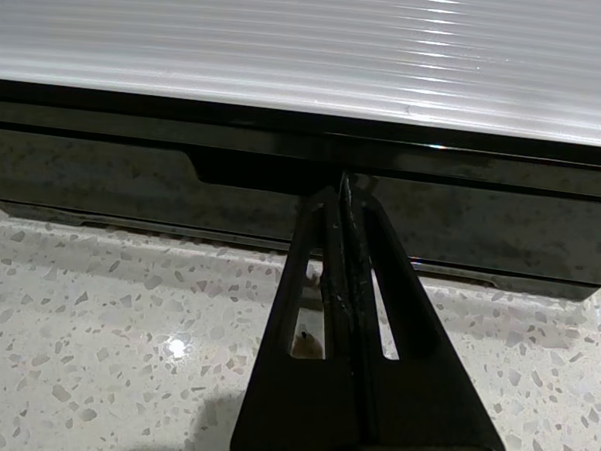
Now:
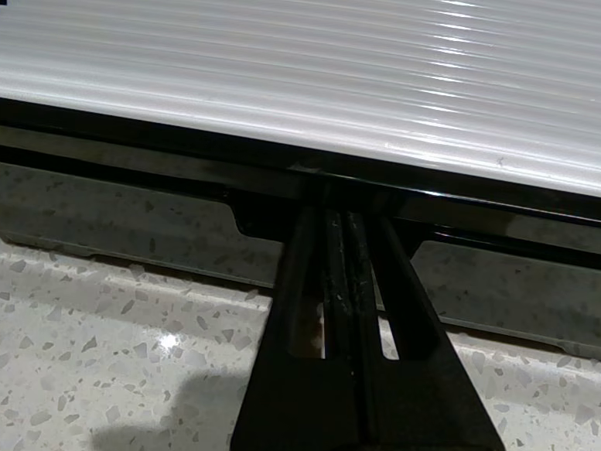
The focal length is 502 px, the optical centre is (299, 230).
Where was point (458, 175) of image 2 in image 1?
[374, 121]
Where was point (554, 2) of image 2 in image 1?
out of view
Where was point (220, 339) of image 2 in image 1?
[195, 289]
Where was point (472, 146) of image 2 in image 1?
[386, 99]
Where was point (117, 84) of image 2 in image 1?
[93, 64]
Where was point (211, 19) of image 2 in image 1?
[172, 9]
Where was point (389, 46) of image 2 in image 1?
[321, 23]
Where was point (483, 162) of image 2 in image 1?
[394, 111]
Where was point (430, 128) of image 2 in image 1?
[352, 87]
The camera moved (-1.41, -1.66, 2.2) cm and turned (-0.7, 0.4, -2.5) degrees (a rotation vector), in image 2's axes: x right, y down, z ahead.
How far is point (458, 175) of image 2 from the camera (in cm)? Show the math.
Match in image 1: (374, 121)
Lens distortion: small
Corrected for the turn = (374, 121) rotated by (0.7, -0.4, 2.5) degrees = (375, 118)
Parallax in x = 375 - 458 = -83 px
Pixels from centre = 375 - 299 = 76 px
Depth = (focal length * move right - pixels from centre * move ahead) / parallax = (502 * (-1.41) - 76 * 2.2) / (-83) = (-707.82 - 167.2) / (-83) = -875.02 / (-83) = 10.5 cm
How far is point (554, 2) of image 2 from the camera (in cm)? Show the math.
Match in image 1: out of view, so can't triangulate
Depth: about 13.5 cm
